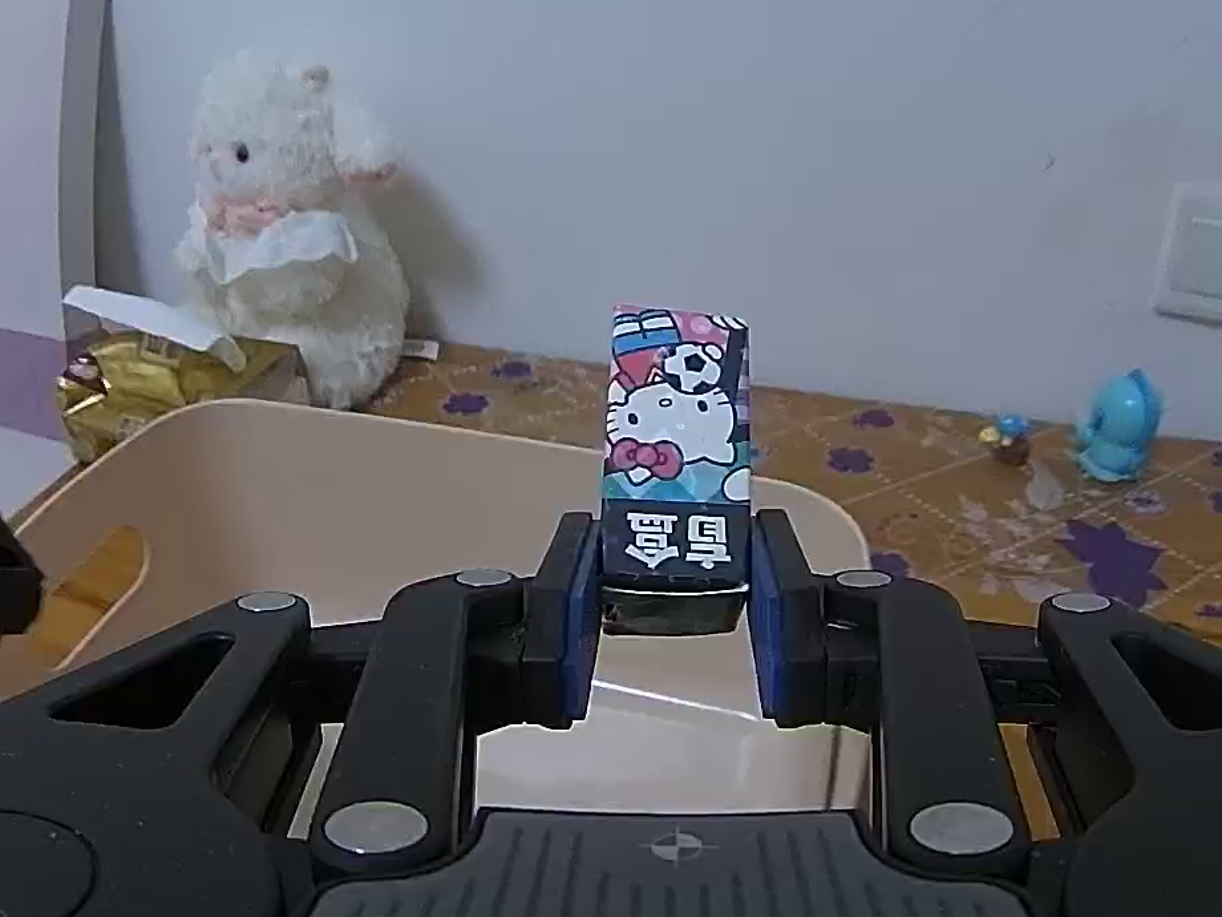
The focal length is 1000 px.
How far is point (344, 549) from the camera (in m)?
0.420
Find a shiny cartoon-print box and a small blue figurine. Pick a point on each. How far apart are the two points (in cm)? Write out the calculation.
Shiny cartoon-print box: at (678, 375), depth ≈ 14.7 cm
Small blue figurine: at (1120, 423), depth ≈ 55.9 cm
Gap across the image ≈ 27.6 cm
Depth gap = 55.9 − 14.7 = 41.2 cm
Straight-line distance = √(gap across the image² + depth gap²) = √(27.6² + 41.2²) = 49.6 cm
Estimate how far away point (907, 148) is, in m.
0.601
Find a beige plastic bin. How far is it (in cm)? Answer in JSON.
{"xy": [331, 507], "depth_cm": 41.2}
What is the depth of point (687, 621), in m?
0.131
